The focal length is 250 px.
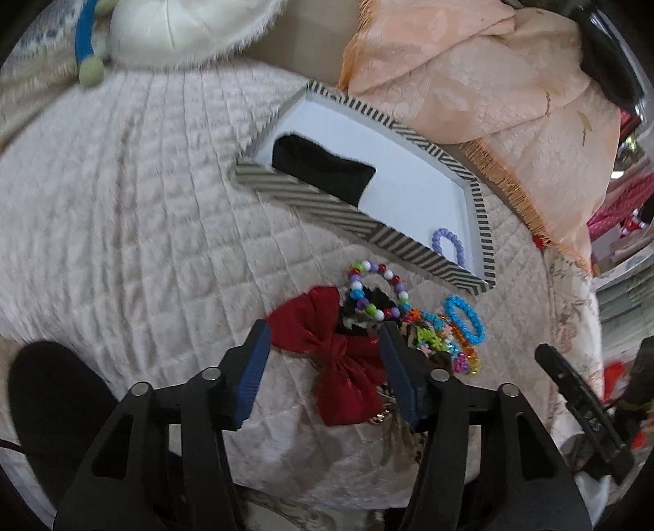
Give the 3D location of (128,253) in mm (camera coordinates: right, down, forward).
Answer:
(-164, -12, 166)

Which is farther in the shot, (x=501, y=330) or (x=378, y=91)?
(x=378, y=91)

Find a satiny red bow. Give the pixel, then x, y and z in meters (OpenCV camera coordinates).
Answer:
(327, 343), at (0.003, 0.053, 0.173)

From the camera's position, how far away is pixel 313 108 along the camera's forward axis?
1.091ft

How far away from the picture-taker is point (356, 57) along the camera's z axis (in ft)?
1.09

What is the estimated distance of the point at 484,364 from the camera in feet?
0.83

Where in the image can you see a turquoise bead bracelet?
[464,325]

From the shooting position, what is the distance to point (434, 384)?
7.0 cm

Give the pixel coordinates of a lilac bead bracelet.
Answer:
(449, 245)

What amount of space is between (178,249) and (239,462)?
0.18 meters

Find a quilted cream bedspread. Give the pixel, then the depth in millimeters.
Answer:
[123,213], 176 millimeters

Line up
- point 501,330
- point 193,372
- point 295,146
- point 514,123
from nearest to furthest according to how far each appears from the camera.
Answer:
point 193,372, point 295,146, point 501,330, point 514,123

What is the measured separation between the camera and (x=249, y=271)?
202 millimetres

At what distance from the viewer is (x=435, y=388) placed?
0.226 ft

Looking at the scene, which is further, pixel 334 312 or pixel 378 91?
pixel 378 91

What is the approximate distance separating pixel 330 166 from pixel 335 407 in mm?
209

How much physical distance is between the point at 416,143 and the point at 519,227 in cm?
35.5

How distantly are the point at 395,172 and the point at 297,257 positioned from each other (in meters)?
0.21

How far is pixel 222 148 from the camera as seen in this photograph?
25.1cm

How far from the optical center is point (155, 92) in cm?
25.1

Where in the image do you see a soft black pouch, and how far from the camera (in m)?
(323, 170), 0.225 m

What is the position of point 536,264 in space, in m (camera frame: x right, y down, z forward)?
(0.508, -0.008, 0.443)

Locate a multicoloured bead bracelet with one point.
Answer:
(376, 294)
